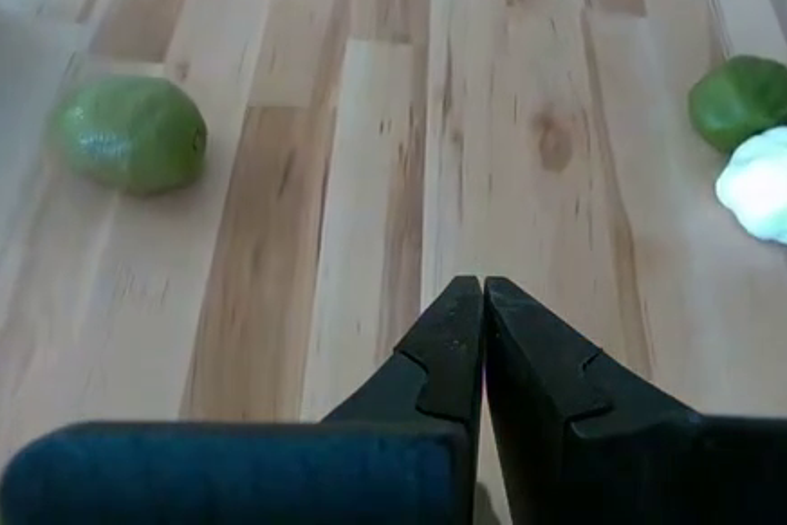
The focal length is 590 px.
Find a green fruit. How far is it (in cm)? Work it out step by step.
Pixel: (130, 136)
Edges: (129, 76), (129, 192)
Size in the image = 192 - 76 = 116 px
Actual size ~ 4.7 cm
Depth = focal length * actual size / size in the image = 590 * 4.7 / 116 = 23.9 cm
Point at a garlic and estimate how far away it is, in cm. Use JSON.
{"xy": [784, 183], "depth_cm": 25.9}
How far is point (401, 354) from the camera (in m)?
0.073
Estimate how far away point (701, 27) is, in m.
0.350
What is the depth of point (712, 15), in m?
0.358
